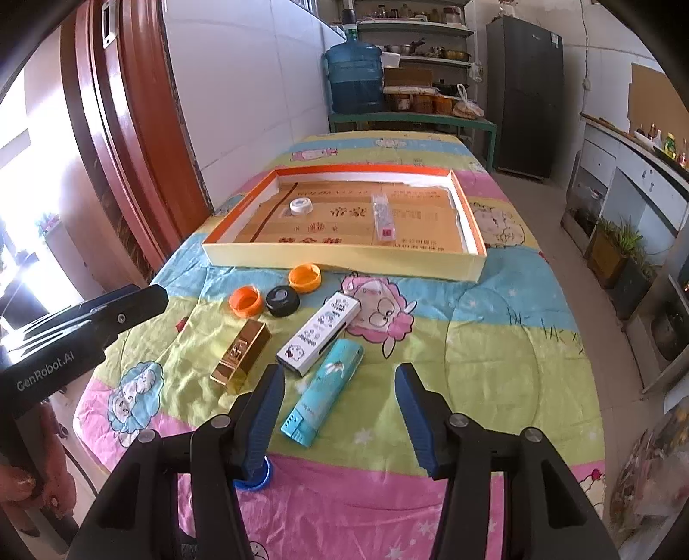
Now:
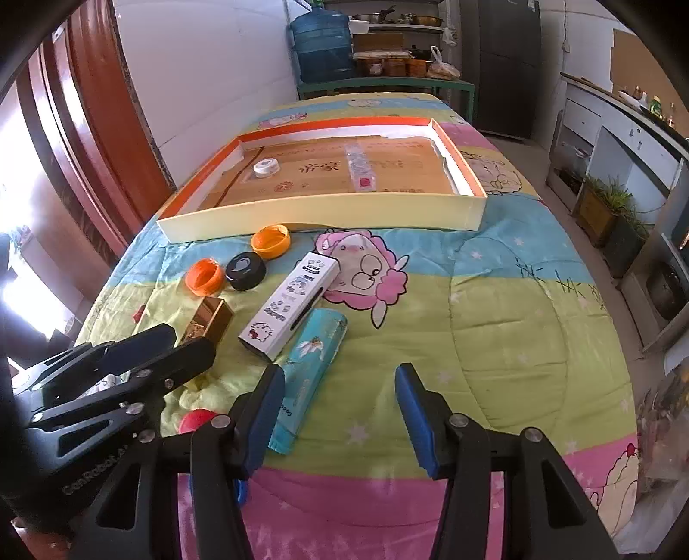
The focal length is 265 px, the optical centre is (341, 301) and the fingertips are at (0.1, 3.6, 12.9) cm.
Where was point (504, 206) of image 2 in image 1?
[505, 259]
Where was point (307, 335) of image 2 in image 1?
[331, 359]
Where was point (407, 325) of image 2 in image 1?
[409, 358]
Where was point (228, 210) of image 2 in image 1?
[268, 246]
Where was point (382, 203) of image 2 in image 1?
[399, 256]
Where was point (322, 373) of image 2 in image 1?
[341, 388]
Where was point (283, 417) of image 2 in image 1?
[309, 418]
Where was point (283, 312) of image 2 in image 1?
[314, 339]
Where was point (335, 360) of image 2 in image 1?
[352, 380]
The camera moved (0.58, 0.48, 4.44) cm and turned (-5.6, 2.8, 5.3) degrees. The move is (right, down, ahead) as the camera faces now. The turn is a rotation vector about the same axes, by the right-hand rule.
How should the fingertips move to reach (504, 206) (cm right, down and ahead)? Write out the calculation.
Match in image 1: (505, 259)
Lens distortion: too large to triangulate
Depth: about 21.0 cm
Right of the camera: about 15.9 cm
Down from the camera: about -9.2 cm
Offset = (right, down, depth) - fingertips = (15.9, -9.2, 21.0) - (0.1, 3.6, 12.9) = (15.8, -12.8, 8.1) cm
Would closing now pinch that exact spot? no
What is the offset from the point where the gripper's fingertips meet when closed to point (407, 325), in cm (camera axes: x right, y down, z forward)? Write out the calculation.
Match in image 1: (409, 358)
Lens distortion: small
Without the rotation = (409, 358) rotated by (5.6, -2.8, -5.3) degrees = (398, 325)
Shift in x = 398 - 407 = -9 px, too small to triangulate
Depth: about 14.9 cm
Right of the camera = (x - centre x) * depth / focal length = (407 - 341) * 14.9 / 265 = 3.7 cm
Down from the camera = (y - centre y) * depth / focal length = (325 - 301) * 14.9 / 265 = 1.3 cm
Offset = (right, down, depth) - fingertips = (3.7, 1.3, 14.9) - (0.1, 3.6, 12.9) = (3.6, -2.3, 2.0) cm
Would closing now pinch that exact spot? no
